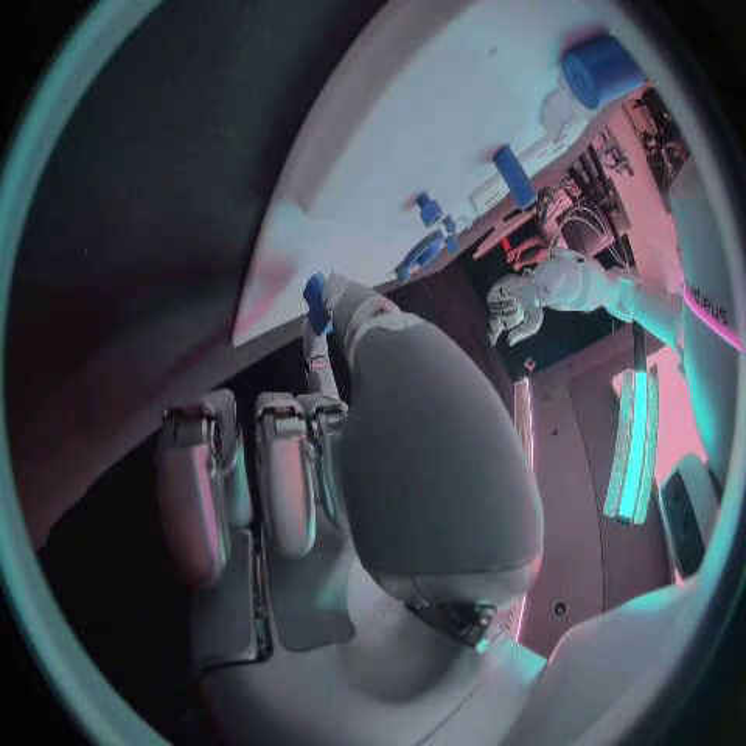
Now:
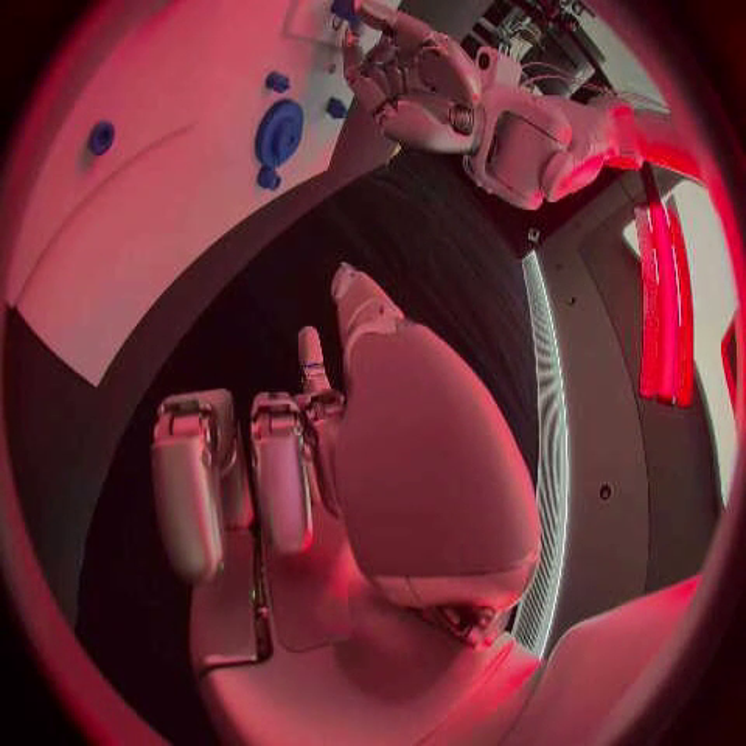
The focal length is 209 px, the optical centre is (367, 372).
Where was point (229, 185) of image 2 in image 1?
[382, 266]
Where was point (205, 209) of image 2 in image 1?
[365, 274]
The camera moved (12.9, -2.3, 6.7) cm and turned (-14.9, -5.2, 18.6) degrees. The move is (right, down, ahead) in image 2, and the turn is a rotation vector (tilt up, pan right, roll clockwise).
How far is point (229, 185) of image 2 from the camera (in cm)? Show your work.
Same point in image 1: (382, 266)
Lens distortion: too large to triangulate
Depth ≈ 14.6 cm
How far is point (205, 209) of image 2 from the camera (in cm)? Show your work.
Same point in image 1: (365, 274)
Lens distortion: too large to triangulate
Depth ≈ 13.8 cm
